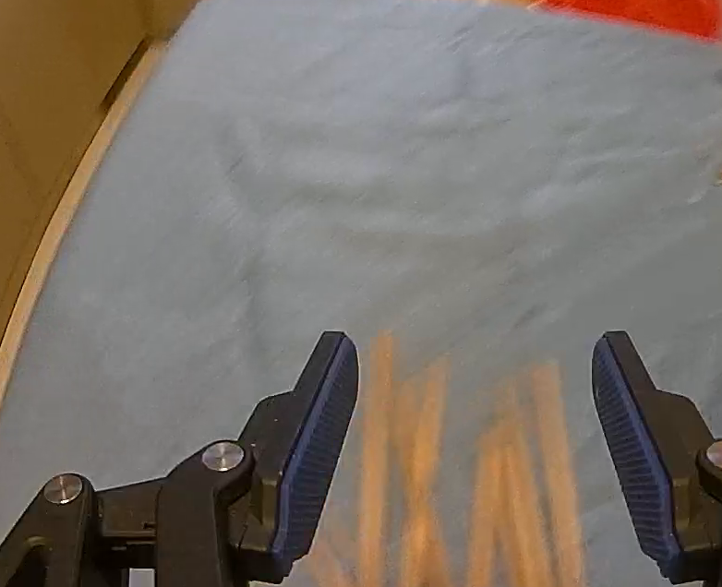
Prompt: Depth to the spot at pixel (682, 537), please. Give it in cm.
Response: 6.4 centimeters.

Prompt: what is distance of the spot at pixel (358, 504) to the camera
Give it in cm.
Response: 27.5 centimeters.

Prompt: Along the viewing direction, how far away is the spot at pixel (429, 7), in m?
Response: 0.530 meters.

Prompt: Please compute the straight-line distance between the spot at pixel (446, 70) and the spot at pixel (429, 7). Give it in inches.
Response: 4.5 inches.

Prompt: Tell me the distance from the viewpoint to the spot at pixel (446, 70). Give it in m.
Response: 0.470 meters.

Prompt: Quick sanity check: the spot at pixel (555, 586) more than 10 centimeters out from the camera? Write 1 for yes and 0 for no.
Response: 1

